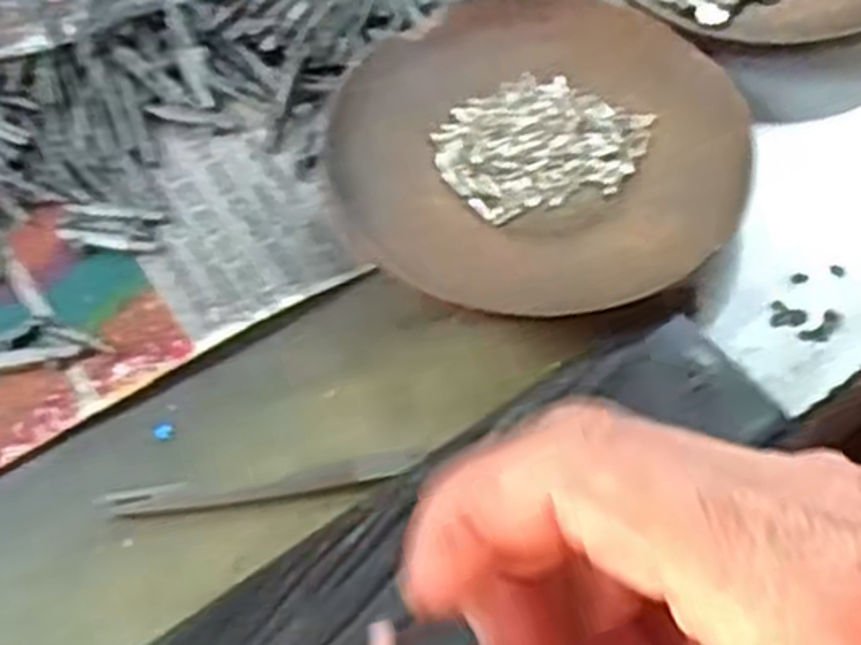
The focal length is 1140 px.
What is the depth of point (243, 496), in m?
0.28
